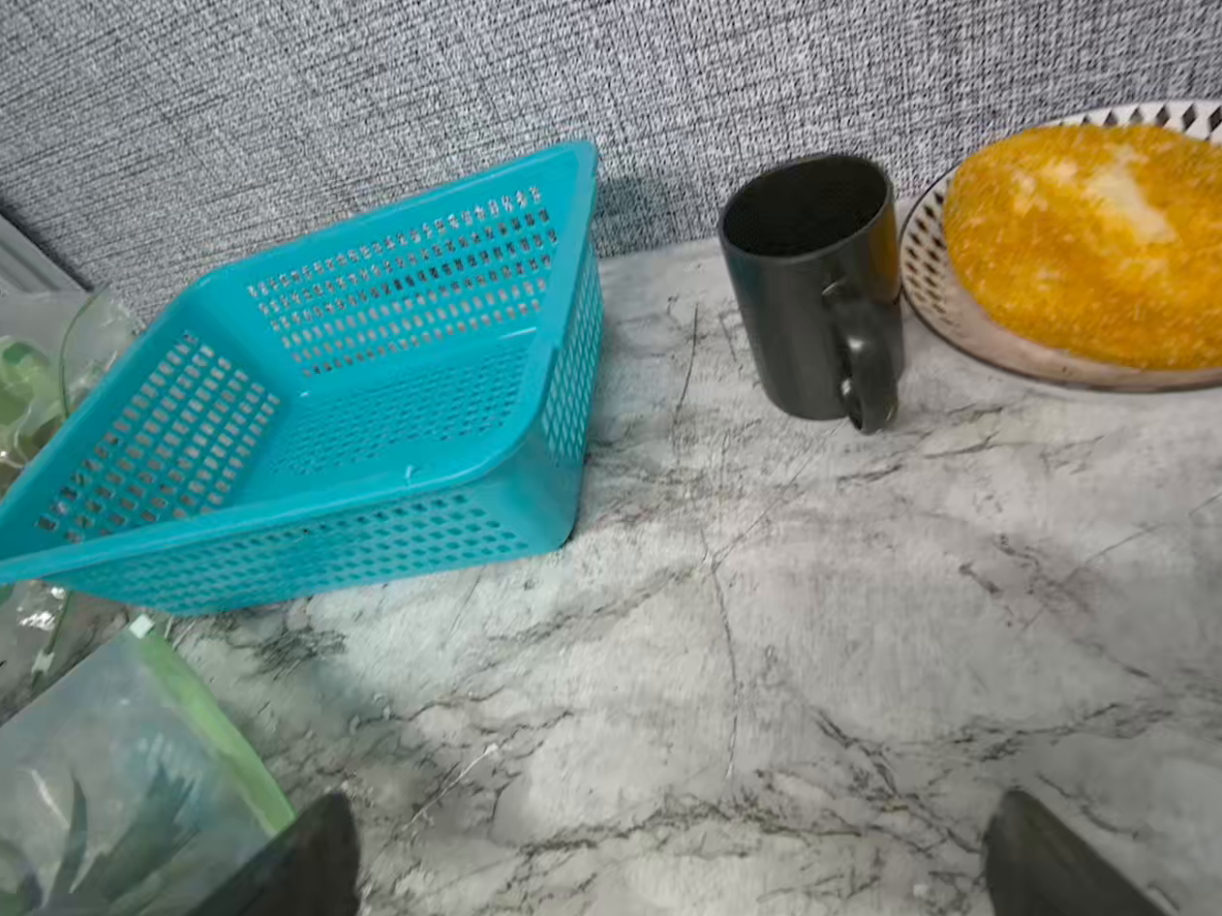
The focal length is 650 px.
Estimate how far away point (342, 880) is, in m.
0.09
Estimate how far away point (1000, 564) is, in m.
0.27
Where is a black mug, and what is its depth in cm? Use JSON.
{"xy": [805, 226], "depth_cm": 34.3}
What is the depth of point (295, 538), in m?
0.32
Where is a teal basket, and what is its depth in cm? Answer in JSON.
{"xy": [333, 427], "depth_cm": 50.8}
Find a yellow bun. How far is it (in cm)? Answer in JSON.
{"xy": [1134, 246], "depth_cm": 26.8}
